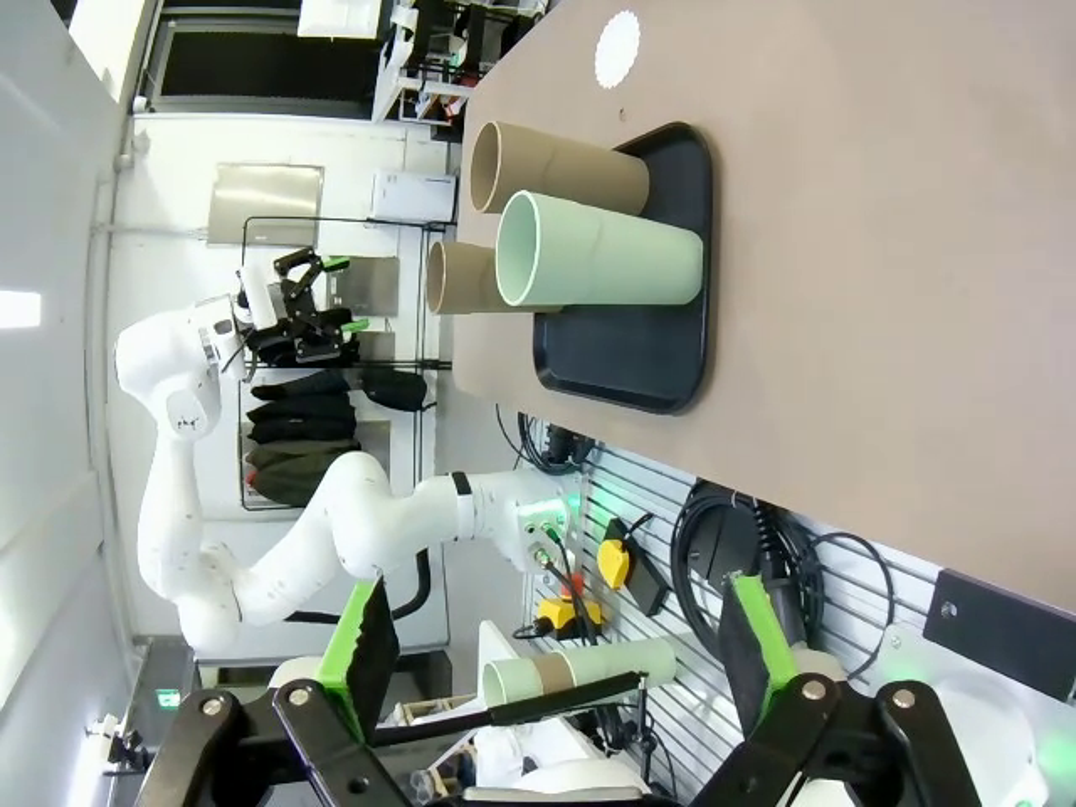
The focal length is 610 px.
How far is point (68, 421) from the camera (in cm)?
286.6
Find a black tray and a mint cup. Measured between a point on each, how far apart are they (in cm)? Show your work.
Black tray: at (636, 357), depth ≈ 58.9 cm
Mint cup: at (565, 253), depth ≈ 42.0 cm
Gap in the image plane ≈ 9.5 cm
Depth gap = 58.9 - 42.0 = 16.9 cm
Distance = sqrt(gap in the image plane^2 + depth gap^2) = sqrt(9.5^2 + 16.9^2) = 19.4 cm
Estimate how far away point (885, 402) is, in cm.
33.4
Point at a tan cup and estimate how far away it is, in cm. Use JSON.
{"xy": [513, 158], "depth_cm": 48.2}
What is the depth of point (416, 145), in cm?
410.6
